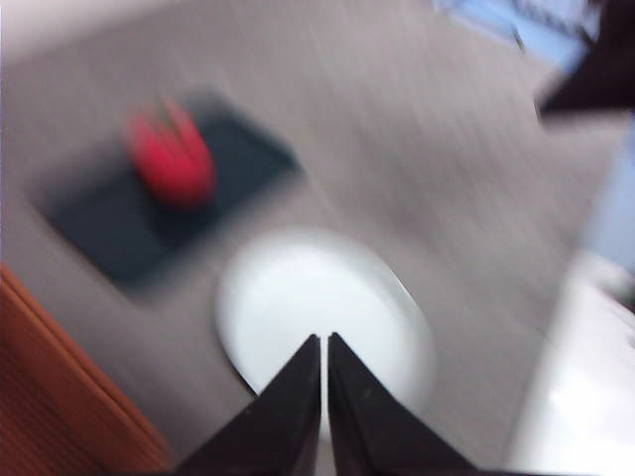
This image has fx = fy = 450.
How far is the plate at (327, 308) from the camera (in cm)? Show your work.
Actual size ≈ 18.9 cm
Opposite edges: (230, 359), (414, 301)
Size in the image = √((414 − 230)² + (359 − 301)²) = 193 px
Distance from the camera = focal length × actual size / size in the image = 450 × 18.9 / 193 = 44.1 cm
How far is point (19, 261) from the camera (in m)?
0.441
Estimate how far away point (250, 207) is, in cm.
53.2
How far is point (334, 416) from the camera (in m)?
0.107
